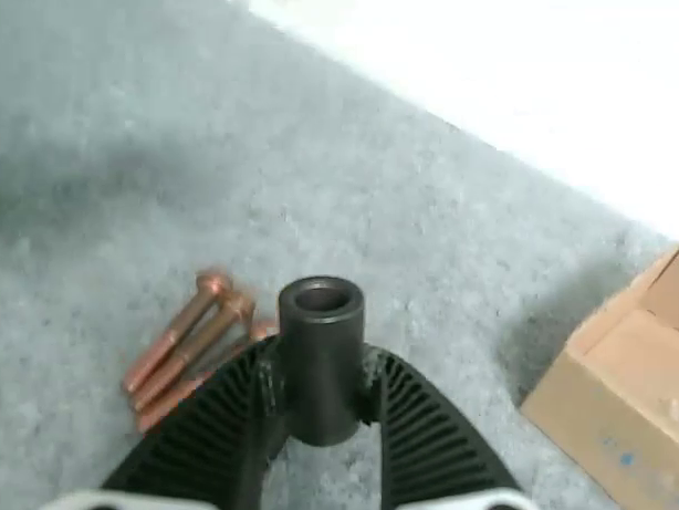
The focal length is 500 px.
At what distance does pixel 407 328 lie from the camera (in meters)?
0.28

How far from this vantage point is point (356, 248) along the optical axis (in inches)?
12.65

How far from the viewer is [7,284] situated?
24.5 cm

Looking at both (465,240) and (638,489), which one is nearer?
(638,489)

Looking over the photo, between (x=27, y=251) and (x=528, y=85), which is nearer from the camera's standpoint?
(x=27, y=251)

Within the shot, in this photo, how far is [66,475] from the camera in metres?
0.19

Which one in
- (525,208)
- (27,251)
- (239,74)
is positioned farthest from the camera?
(239,74)

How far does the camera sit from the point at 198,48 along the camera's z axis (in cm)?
51.5

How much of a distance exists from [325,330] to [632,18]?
1.347 feet

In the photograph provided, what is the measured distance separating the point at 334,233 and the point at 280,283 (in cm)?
6.2

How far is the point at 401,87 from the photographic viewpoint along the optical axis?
532mm

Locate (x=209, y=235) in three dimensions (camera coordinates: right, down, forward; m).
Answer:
(-0.078, -0.012, 0.302)

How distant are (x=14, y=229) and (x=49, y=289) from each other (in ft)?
0.17

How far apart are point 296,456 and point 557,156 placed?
0.37 metres

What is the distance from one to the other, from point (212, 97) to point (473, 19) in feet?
0.81

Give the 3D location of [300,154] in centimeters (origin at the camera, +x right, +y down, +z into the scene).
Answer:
(-3.1, -8.0, 39.6)

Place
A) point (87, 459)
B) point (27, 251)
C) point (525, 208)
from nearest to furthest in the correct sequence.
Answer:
1. point (87, 459)
2. point (27, 251)
3. point (525, 208)

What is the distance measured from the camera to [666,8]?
1.196ft

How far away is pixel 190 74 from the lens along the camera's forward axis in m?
0.47

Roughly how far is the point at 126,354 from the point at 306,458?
0.10 m

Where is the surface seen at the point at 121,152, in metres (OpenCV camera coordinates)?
(-0.151, -0.071, 0.351)

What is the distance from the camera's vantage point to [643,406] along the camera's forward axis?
201 millimetres

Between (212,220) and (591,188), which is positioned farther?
(591,188)
